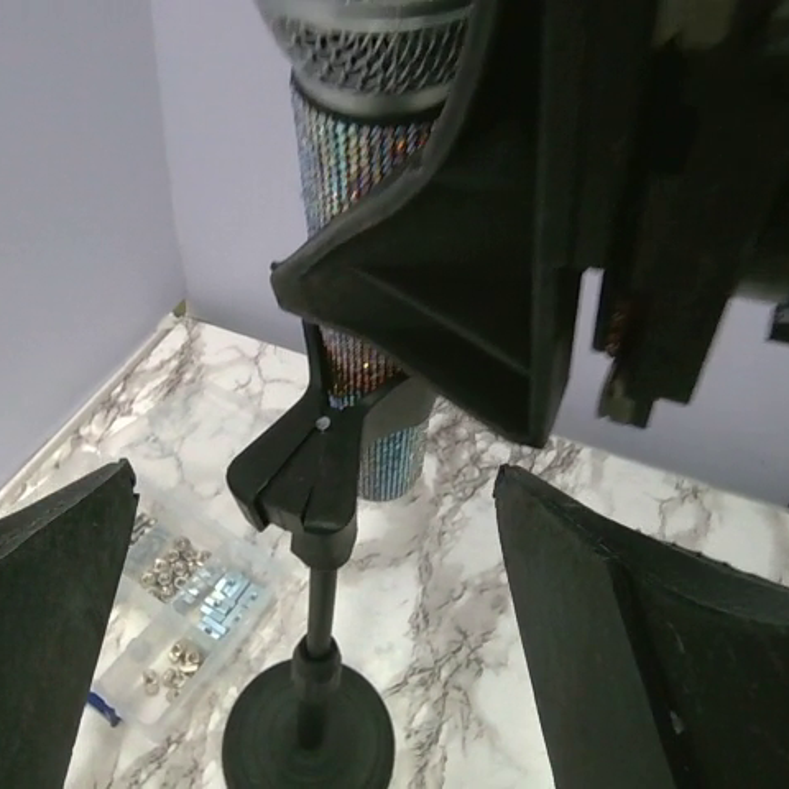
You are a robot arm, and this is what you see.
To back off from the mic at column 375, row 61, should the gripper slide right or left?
Left.
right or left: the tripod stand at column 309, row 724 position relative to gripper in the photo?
Left.
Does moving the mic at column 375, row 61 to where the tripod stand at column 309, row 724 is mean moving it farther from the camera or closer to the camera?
Farther.
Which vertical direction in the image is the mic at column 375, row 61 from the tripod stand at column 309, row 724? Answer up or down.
Up.
